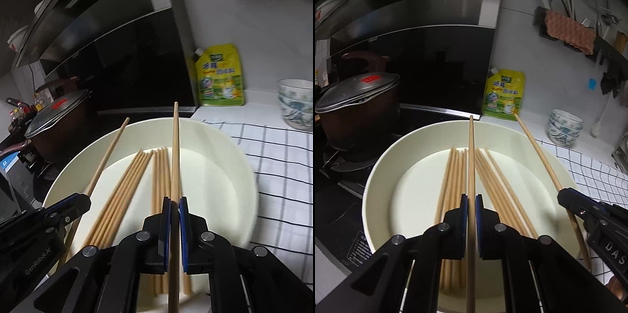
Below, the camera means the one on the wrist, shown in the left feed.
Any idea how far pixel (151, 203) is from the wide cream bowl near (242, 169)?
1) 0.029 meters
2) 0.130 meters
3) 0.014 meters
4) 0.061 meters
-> 2
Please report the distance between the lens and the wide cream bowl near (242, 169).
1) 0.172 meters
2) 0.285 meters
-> 1
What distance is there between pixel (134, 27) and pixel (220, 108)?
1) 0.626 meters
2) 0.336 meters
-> 2
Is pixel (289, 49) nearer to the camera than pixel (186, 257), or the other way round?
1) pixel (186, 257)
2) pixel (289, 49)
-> 1
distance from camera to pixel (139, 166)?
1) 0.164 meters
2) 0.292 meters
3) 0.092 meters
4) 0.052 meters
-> 2
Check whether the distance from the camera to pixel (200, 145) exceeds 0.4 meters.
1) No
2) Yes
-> 1
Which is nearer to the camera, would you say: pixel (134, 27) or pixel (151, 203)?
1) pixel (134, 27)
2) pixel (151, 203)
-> 2
